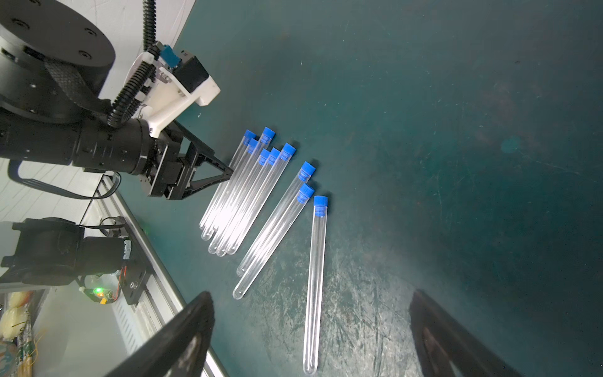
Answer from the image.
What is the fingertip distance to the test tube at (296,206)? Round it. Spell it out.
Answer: Seventeen centimetres
